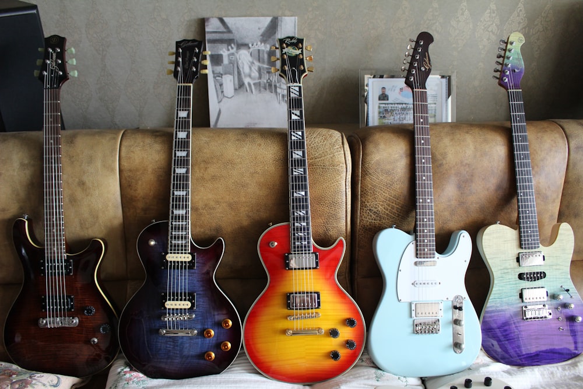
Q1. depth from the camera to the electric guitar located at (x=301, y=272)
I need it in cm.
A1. 139 cm

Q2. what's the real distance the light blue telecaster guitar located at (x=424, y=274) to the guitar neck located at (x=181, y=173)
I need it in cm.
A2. 73 cm

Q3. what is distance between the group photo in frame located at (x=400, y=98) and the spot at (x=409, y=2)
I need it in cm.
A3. 36 cm

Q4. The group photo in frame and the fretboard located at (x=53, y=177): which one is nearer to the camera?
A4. the fretboard

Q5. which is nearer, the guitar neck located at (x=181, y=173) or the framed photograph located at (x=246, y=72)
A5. the guitar neck

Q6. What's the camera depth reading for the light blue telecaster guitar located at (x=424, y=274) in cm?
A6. 142 cm

